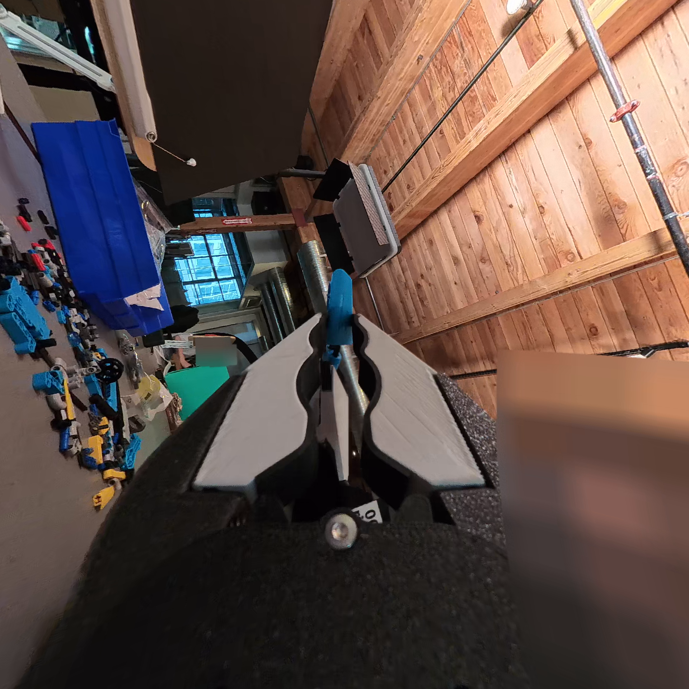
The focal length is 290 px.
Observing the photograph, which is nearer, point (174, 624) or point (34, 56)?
point (174, 624)

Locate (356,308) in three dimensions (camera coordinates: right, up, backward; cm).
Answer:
(20.5, 60.4, -479.5)

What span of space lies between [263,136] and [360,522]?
60.9 cm

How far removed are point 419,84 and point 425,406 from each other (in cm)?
398.6

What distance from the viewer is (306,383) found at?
0.315ft

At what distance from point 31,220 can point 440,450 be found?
0.454 meters

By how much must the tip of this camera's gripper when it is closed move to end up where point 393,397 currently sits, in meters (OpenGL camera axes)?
(0.015, -0.030, 0.067)

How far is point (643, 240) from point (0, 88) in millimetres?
2429

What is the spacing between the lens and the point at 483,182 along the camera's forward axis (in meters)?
2.653

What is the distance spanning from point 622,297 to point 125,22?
9.114 ft

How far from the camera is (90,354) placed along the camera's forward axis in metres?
0.366

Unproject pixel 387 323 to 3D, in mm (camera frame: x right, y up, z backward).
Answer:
(635, 314, -4247)

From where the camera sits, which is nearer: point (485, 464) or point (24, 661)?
point (485, 464)

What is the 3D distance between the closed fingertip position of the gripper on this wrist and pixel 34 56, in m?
4.574

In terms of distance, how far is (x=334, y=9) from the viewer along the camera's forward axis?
3.201m

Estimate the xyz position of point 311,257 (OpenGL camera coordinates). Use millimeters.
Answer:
(-473, 1248, -4161)

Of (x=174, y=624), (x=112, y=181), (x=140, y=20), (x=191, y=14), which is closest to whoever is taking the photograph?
(x=174, y=624)

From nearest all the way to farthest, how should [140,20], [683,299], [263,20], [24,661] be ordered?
1. [24,661]
2. [140,20]
3. [263,20]
4. [683,299]

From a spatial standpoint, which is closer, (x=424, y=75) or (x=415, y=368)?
(x=415, y=368)

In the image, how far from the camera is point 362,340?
0.397 ft

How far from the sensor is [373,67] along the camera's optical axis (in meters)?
3.380

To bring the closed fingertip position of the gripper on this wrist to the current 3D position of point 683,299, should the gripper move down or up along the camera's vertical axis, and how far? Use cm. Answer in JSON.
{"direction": "up", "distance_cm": 26.2}

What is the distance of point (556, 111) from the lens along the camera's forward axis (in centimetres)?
209.5

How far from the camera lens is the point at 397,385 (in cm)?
9.0

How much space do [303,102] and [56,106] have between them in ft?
13.454

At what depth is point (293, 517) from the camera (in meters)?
0.168

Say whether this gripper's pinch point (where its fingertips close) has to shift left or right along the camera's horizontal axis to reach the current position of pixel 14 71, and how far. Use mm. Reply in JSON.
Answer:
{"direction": "left", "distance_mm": 463}
